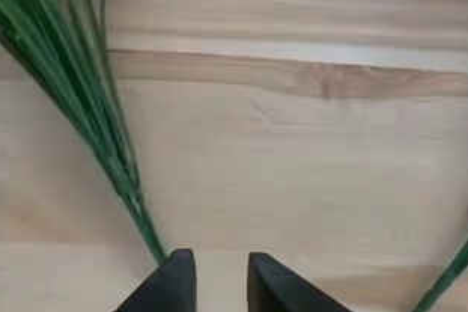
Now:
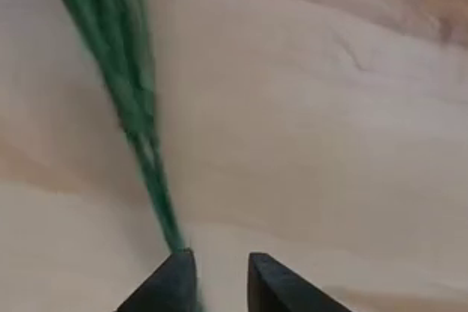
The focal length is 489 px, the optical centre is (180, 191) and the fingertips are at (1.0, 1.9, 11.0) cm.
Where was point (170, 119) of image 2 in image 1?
[149, 180]
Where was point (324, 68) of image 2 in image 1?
[249, 126]
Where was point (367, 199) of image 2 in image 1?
[298, 211]
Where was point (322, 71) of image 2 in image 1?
[248, 128]
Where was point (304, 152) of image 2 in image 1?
[247, 186]
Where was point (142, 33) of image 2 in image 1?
[120, 124]
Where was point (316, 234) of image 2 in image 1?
[269, 241]
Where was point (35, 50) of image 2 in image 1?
[46, 147]
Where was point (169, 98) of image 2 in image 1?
[146, 165]
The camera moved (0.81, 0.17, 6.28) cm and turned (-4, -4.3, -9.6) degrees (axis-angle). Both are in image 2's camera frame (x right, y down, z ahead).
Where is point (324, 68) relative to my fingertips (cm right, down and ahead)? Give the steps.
Match in image 1: (249, 126)
Lens distortion: small
Without the rotation = (249, 126) rotated by (4, 4.3, 9.6) degrees = (301, 106)
Parallax in y = 106 - 68 = 38 px
Pixels from centre = 106 - 191 = -85 px
Depth = (focal length * move down - pixels from centre * move ahead) / parallax = (489 * 0.17 - (-85) * 6.28) / 38 = (83.13 - (-533.8)) / 38 = 616.93 / 38 = 16.2 cm
Right of the camera = (x - centre x) * depth / focal length = (324 - 180) * 16.2 / 489 = 4.8 cm
Down from the camera = (y - centre y) * depth / focal length = (68 - 191) * 16.2 / 489 = -4.1 cm
Offset = (right, down, depth) - fingertips = (4.8, -4.1, 16.2) - (1.0, 1.9, 11.0) = (3.8, -6.0, 5.2) cm
Would the fingertips close on that exact spot? no
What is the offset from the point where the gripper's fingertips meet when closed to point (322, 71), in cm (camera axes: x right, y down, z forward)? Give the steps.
Match in image 1: (248, 128)
Lens distortion: small
Without the rotation = (248, 128) rotated by (4, 4.3, 9.6) degrees = (299, 108)
Parallax in y = 108 - 71 = 37 px
Pixels from centre = 108 - 191 = -83 px
Depth = (focal length * move down - pixels from centre * move ahead) / parallax = (489 * 0.17 - (-83) * 6.28) / 37 = (83.13 - (-521.24)) / 37 = 604.37 / 37 = 16.3 cm
Right of the camera = (x - centre x) * depth / focal length = (322 - 180) * 16.3 / 489 = 4.7 cm
Down from the camera = (y - centre y) * depth / focal length = (71 - 191) * 16.3 / 489 = -4.0 cm
Offset = (right, down, depth) - fingertips = (4.7, -4.0, 16.3) - (1.0, 1.9, 11.0) = (3.7, -5.9, 5.3) cm
Would the fingertips close on that exact spot? no
